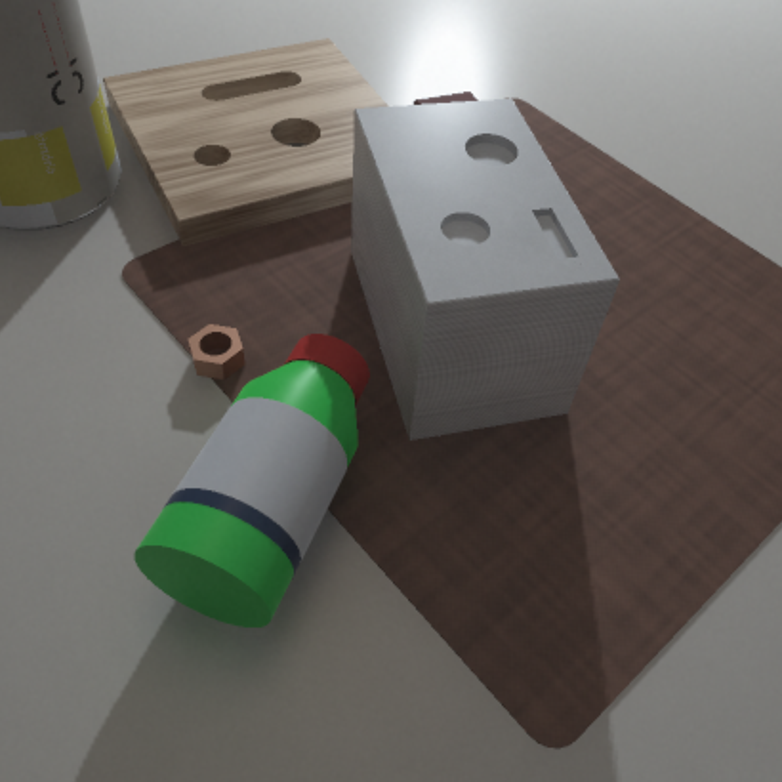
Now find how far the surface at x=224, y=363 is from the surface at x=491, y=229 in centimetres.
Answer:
11.6cm.
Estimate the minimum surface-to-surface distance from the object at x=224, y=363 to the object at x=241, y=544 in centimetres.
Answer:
2.6cm.
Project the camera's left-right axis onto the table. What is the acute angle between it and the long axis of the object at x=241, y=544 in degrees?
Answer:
69 deg.
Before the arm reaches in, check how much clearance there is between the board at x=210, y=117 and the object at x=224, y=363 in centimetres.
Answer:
6.1cm.
